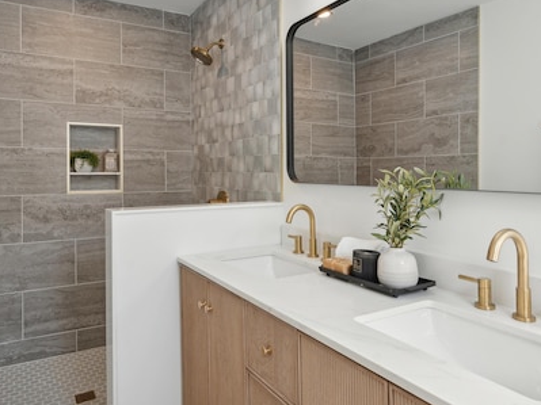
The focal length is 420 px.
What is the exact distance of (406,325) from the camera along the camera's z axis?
1.18m

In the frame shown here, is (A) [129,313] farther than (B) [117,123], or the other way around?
(B) [117,123]

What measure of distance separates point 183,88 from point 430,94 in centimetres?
220

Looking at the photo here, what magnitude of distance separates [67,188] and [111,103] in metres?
0.66

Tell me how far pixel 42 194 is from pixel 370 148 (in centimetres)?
217

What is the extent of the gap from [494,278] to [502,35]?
0.68 m

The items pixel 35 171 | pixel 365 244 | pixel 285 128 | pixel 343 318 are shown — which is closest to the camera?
pixel 343 318

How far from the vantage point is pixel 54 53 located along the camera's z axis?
2.67 meters

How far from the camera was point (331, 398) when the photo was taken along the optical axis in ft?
3.29

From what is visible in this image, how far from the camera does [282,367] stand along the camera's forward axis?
118 centimetres

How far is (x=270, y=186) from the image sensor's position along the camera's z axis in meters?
2.20

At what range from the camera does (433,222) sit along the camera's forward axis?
1.40 metres

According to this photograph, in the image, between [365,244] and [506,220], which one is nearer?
[506,220]

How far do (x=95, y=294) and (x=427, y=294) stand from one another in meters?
2.33

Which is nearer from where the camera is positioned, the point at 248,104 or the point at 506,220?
the point at 506,220

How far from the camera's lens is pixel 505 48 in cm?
114

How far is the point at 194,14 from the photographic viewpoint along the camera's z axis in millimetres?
3048

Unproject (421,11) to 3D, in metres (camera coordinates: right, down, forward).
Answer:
(0.50, -0.64, 1.37)

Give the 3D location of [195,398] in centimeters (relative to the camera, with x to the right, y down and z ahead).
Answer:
(-30, 79, 175)

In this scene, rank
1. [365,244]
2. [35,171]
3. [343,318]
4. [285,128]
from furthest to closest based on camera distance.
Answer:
[35,171] → [285,128] → [365,244] → [343,318]

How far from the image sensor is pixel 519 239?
106cm

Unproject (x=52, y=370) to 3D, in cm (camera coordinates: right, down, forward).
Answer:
(-133, 102, 261)

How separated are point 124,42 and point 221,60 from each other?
2.59ft
